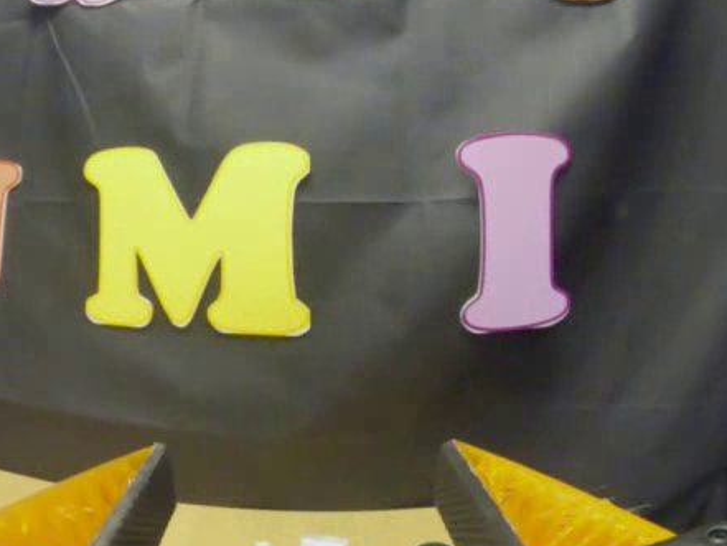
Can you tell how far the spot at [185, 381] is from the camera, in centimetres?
The depth is 72.1 cm.
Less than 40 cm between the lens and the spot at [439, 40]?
no
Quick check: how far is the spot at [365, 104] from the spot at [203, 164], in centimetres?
approx 24.6 cm
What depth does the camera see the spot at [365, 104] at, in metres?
Around 0.700 m.
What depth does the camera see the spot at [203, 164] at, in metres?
It's roughly 0.702 m from the lens.
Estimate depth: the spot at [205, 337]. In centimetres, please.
About 71.8 cm from the camera.
